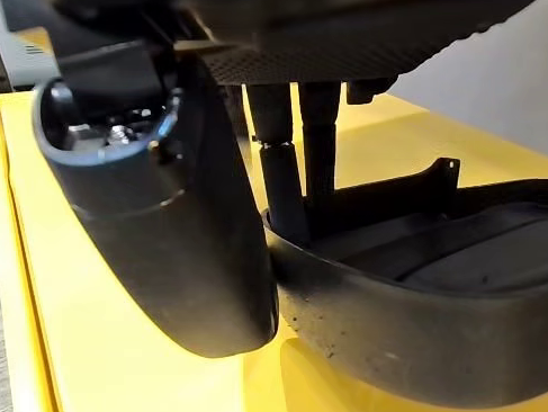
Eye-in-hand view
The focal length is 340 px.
- Is it the case that the point at 214,125 is closer to the camera than the point at 232,368? Write 1 for yes and 0 for no.
- 1
- How far does the camera sit from the point at 521,225?
- 6.1 inches
- Okay, how far behind the point at 189,123 does the point at 515,221 sit?
- 4.1 inches
